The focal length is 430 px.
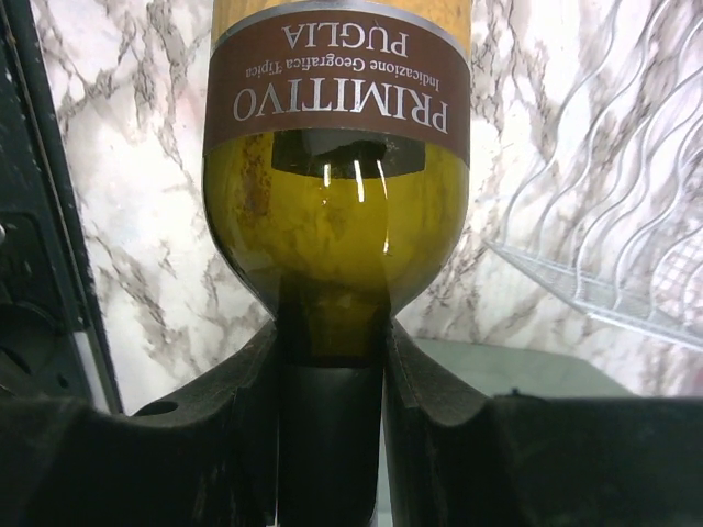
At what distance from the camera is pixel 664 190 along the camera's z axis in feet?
1.47

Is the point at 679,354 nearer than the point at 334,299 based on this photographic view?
No

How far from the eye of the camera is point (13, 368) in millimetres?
275

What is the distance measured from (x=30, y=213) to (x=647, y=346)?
67.9cm

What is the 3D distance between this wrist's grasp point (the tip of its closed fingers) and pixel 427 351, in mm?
291

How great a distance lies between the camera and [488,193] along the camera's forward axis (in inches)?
16.02

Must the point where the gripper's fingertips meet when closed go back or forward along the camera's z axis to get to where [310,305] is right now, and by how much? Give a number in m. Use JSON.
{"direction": "back", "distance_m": 0.045}

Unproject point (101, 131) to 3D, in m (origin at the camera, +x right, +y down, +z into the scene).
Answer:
(-0.189, -0.101, 0.317)

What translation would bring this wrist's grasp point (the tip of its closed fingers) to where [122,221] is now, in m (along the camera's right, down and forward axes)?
(-0.183, -0.056, 0.198)

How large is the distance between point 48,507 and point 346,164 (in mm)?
75

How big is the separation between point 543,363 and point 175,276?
38.6cm

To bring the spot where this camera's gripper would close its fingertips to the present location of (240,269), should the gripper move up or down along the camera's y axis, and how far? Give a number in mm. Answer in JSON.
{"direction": "up", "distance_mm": 19}

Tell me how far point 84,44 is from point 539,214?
1.339 feet

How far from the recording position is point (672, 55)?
1.270 feet

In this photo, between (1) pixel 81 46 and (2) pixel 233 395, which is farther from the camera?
(1) pixel 81 46

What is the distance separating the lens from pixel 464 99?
11.1cm

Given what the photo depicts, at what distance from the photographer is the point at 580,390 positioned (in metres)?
0.42

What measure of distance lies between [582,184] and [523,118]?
0.330 feet

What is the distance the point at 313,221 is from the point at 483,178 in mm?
339

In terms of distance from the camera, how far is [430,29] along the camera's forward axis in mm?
98

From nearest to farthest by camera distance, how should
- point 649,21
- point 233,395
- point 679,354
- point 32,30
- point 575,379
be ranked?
point 233,395
point 32,30
point 649,21
point 575,379
point 679,354

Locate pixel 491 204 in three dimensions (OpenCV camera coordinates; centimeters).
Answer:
(13.1, -5.9, 41.2)

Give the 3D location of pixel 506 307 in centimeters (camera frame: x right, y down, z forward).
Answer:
(16.6, 4.5, 47.0)

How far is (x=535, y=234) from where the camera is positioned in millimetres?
437

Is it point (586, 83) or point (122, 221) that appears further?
point (586, 83)

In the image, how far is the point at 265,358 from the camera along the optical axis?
0.331ft

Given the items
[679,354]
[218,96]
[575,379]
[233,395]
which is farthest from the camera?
[679,354]
